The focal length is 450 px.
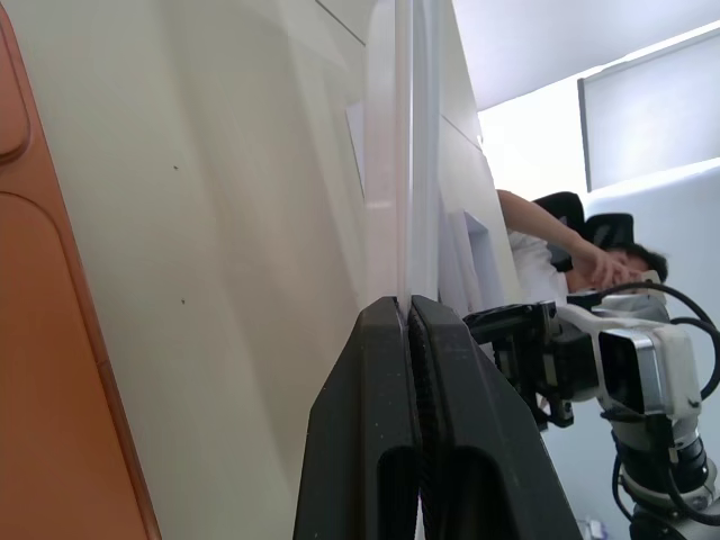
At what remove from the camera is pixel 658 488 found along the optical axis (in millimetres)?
312

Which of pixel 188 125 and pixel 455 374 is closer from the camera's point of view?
pixel 455 374

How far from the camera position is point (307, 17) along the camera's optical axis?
0.238 m

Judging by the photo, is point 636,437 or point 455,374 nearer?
point 455,374

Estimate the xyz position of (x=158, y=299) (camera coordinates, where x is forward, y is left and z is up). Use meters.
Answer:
(0.118, 0.054, -0.007)

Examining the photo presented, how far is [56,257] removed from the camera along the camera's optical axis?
8.9 centimetres

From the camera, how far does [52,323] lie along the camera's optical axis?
8.5 cm

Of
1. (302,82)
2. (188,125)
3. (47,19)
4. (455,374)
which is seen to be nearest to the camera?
(455,374)

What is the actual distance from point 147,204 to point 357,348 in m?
0.081

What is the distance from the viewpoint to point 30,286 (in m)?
0.083

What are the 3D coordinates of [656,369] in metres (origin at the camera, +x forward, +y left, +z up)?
(0.219, -0.147, -0.048)

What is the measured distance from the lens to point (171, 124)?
137 millimetres

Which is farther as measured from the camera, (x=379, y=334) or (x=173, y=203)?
(x=173, y=203)

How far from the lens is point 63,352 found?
8.6 cm

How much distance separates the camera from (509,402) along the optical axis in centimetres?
6.4

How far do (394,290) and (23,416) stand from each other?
73 mm

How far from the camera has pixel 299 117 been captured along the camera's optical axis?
0.208m

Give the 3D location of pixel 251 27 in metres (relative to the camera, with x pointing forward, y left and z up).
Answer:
(0.189, 0.047, 0.105)

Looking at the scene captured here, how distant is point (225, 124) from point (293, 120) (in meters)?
0.049

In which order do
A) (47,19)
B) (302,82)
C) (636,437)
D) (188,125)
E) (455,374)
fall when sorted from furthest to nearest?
1. (636,437)
2. (302,82)
3. (188,125)
4. (47,19)
5. (455,374)

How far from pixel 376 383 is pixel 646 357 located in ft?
0.691

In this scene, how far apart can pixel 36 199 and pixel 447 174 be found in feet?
1.313
